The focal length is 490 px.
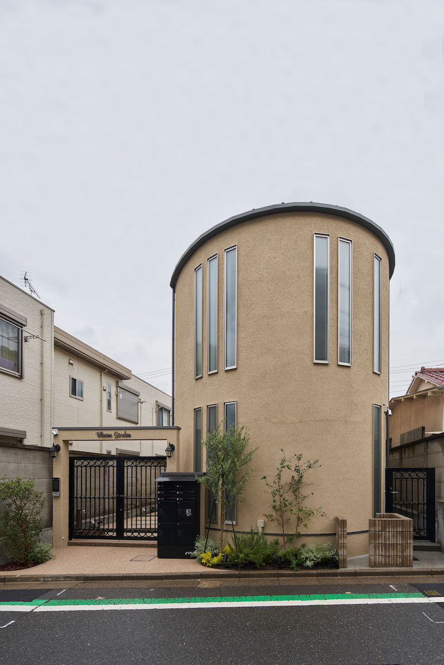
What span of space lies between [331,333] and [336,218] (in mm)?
2703

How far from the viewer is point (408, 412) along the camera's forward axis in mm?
19734

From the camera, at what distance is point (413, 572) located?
939 centimetres

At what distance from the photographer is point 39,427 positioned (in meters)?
16.3

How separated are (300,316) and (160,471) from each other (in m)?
5.32

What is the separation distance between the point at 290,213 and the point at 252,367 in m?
3.60

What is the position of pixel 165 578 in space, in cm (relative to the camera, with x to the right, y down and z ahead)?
(-107, 467, 936)

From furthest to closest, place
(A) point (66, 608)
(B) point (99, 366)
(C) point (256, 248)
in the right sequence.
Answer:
1. (B) point (99, 366)
2. (C) point (256, 248)
3. (A) point (66, 608)

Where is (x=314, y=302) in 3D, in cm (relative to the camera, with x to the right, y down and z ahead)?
(208, -66, 1106)

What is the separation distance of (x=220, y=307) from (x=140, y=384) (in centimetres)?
1782

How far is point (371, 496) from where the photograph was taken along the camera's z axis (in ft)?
35.9

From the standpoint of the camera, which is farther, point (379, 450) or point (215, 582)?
point (379, 450)

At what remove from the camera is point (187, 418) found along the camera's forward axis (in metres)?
13.2

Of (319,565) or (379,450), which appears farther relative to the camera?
(379,450)

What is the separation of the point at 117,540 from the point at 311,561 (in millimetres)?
5575

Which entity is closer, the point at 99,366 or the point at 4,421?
the point at 4,421

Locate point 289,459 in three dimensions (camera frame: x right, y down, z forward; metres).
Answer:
(1.43, 2.68, 10.46)

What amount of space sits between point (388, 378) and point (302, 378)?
300 centimetres

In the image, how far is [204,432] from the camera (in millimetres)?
12055

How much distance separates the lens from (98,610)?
7.62m

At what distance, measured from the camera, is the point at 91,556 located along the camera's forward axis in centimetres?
1138

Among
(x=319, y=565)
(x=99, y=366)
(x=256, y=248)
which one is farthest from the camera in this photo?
(x=99, y=366)

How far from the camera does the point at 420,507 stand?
14.3m
